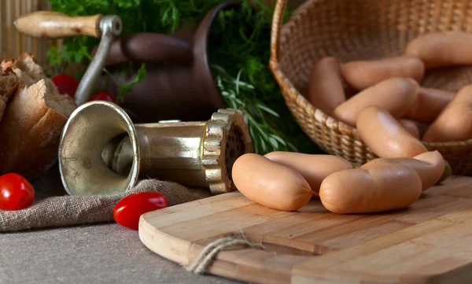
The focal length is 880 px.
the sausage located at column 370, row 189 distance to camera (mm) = 754
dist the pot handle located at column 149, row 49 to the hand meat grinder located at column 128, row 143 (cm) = 16
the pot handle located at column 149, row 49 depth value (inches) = 41
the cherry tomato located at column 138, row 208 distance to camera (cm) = 80
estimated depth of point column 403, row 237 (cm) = 71
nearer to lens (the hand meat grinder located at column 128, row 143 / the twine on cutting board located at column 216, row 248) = twine on cutting board
